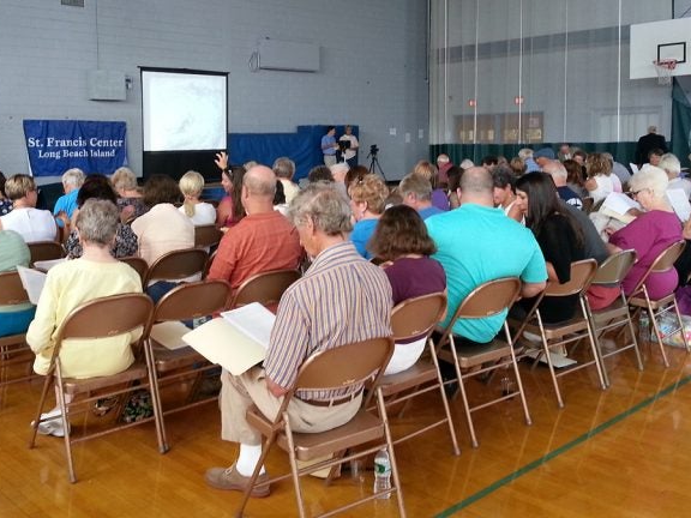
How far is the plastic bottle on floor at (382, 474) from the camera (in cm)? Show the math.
Endpoints: (382, 449), (382, 499)
True size ≈ 20.9 cm
Size in the image = 499 − 449 = 50 px
Focal length ≈ 750 px
Depth = focal length × true size ÷ size in the image = 750 × 20.9 ÷ 50 = 313.5 cm
